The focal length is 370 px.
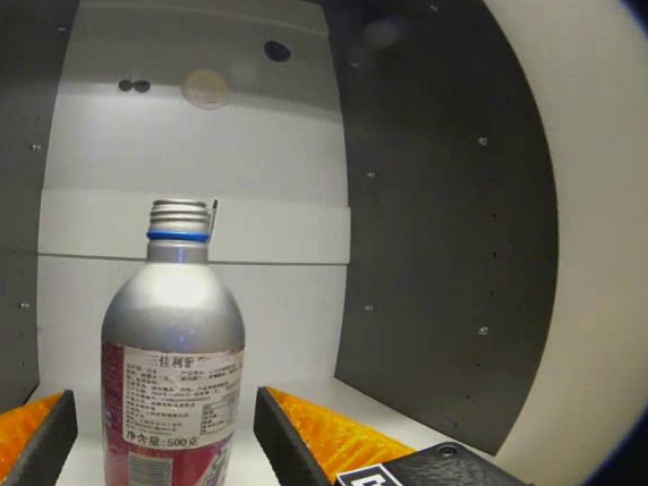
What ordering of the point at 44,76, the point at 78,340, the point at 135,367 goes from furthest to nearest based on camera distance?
the point at 78,340 → the point at 44,76 → the point at 135,367

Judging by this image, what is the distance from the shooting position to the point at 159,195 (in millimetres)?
296

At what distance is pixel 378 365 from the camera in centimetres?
33.4

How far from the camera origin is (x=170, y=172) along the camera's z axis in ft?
0.994

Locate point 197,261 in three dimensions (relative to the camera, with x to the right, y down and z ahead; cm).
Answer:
(-4.6, 0.8, 12.8)

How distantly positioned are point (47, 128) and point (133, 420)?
11.65 inches

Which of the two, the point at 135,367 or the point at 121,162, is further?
the point at 121,162

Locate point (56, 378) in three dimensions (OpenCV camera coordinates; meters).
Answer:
(-0.234, 0.153, 0.247)

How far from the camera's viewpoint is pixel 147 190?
29.1 cm

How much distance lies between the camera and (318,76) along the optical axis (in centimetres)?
38.9

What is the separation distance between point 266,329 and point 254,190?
6.06 inches

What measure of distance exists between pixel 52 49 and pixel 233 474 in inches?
16.76

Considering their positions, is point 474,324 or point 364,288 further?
point 364,288

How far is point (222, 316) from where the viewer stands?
0.124 meters

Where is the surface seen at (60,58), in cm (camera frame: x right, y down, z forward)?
(-23.6, -21.5, 24.2)

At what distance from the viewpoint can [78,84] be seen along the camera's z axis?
262mm

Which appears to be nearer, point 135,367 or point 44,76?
point 135,367

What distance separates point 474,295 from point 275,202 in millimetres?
208

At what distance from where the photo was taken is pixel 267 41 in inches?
14.24

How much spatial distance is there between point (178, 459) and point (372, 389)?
257mm

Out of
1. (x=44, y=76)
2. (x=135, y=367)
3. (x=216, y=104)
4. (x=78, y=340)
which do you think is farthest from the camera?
(x=216, y=104)

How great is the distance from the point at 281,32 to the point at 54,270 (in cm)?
39.3

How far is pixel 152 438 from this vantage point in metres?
0.106
